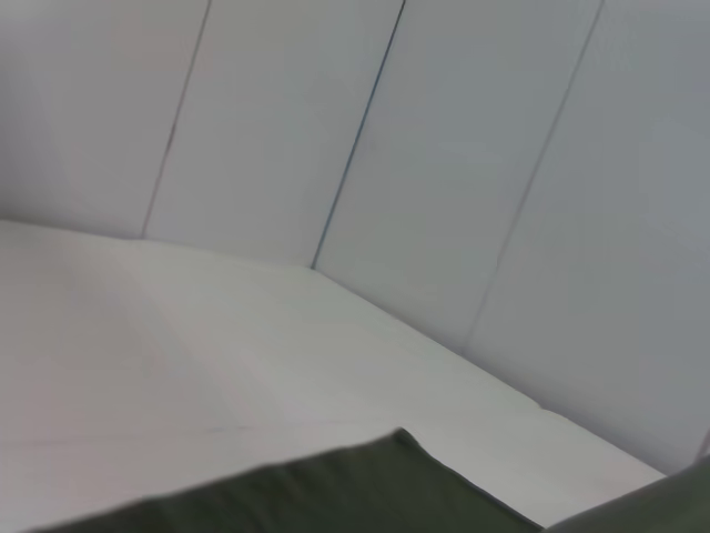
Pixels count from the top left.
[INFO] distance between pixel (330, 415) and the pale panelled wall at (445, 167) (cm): 67.1
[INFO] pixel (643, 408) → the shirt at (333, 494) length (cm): 62.6
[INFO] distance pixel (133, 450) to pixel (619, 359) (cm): 76.2
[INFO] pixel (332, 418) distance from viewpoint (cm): 69.2
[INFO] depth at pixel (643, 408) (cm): 98.7
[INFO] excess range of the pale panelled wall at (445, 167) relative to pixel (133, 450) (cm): 73.5
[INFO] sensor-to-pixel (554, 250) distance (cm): 110.3
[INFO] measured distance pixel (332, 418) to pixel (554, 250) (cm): 57.1
